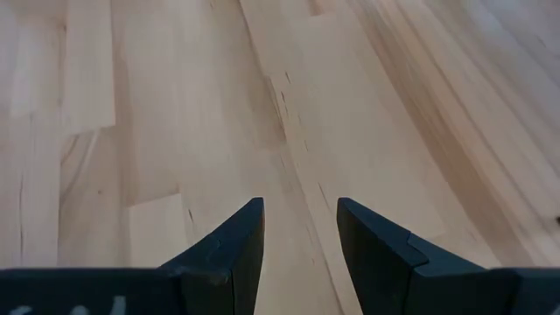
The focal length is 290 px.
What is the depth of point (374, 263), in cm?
7.6
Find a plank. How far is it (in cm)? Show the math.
Position in the image: (88, 100)
Opposite edges: (64, 67), (112, 65)
Size in pixels = sqrt((112 - 64)**2 + (67 - 65)**2) = 48 px
True size ~ 4.7 cm
Distance from the camera = focal length * true size / size in pixels = 290 * 4.7 / 48 = 28.4 cm
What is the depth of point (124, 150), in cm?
23.7
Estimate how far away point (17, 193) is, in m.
0.22
